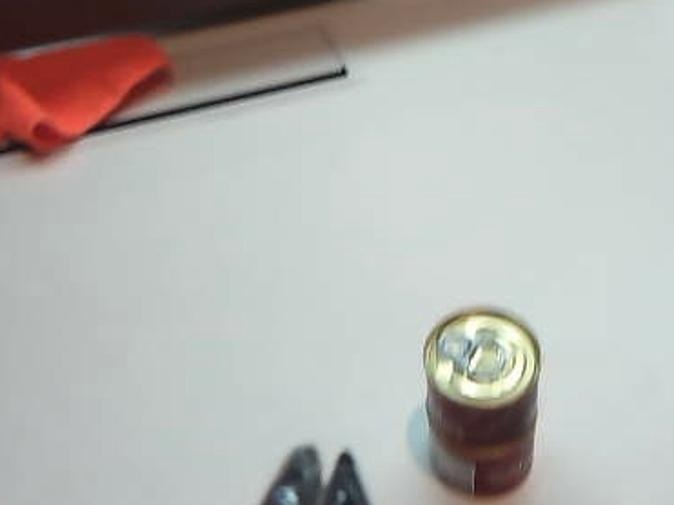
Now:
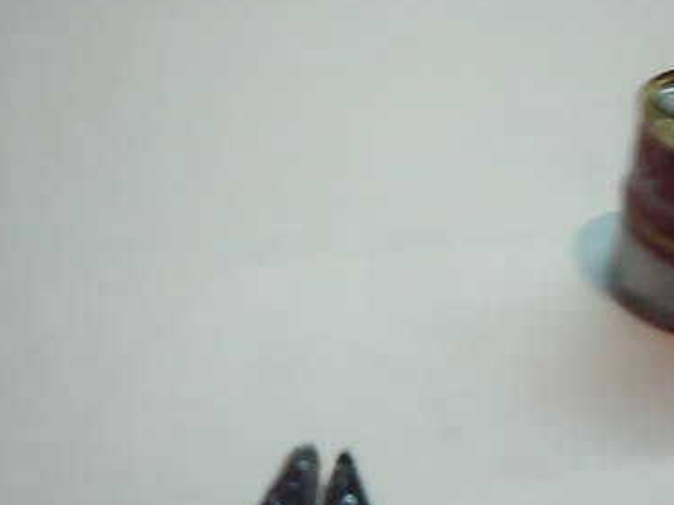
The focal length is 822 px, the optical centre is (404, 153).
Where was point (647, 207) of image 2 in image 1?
[440, 426]
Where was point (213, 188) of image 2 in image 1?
[138, 433]
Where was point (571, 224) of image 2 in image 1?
[404, 411]
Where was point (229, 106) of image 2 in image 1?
[139, 348]
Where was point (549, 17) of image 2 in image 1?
[381, 203]
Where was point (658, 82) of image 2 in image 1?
[438, 332]
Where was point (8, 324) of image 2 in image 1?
out of view
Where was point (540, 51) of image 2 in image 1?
[375, 243]
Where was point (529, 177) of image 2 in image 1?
[373, 372]
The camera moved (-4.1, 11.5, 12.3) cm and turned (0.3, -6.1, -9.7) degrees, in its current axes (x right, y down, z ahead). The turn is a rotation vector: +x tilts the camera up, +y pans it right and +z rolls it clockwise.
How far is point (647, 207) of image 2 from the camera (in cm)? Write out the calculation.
In image 1: (440, 426)
Lens distortion: small
Corrected for the turn = (440, 426) rotated by (-0.3, 6.1, 9.7) degrees = (481, 442)
Shift in y = 442 − 207 = 235 px
Pixels from centre = 442 − 153 = 289 px
Depth = (focal length × move down − pixels from centre × move ahead) / shift = (822 × 11.5 − 289 × 12.3) / 235 = (9453 − 3554.7) / 235 = 5898.3 / 235 = 25.1 cm
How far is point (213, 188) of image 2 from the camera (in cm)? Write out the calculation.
In image 1: (138, 433)
Lens distortion: small
Corrected for the turn = (138, 433) rotated by (-0.3, 6.1, 9.7) degrees = (189, 389)
Shift in y = 389 − 188 = 201 px
Pixels from centre = 389 − 153 = 236 px
Depth = (focal length × move down − pixels from centre × move ahead) / shift = (822 × 11.5 − 236 × 12.3) / 201 = (9453 − 2902.8) / 201 = 6550.2 / 201 = 32.6 cm
